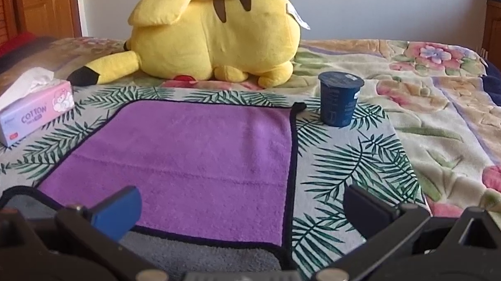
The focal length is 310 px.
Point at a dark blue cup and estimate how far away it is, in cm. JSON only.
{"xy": [340, 88], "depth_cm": 39.4}
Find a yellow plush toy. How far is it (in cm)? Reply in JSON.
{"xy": [229, 30], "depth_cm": 60.1}
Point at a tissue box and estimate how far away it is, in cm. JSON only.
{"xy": [27, 114], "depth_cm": 38.4}
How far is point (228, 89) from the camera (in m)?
0.59
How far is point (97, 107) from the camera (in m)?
0.47
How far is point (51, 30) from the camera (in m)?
1.48
